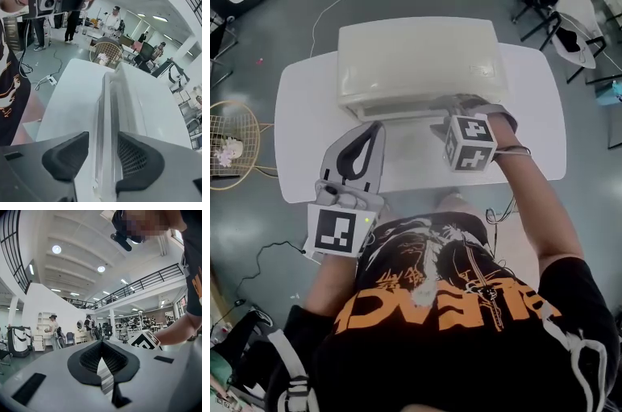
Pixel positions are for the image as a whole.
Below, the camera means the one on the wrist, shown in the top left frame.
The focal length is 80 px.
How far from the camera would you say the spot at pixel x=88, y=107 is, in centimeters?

Approximately 42.4 cm.

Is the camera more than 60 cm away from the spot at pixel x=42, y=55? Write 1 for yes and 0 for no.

1

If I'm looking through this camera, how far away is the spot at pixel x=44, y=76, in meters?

Approximately 1.180 m.

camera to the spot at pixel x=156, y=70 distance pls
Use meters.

Approximately 2.393 m.

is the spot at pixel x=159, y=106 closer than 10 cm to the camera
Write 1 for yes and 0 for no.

0

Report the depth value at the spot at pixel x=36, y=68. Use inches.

Approximately 46.7 in.

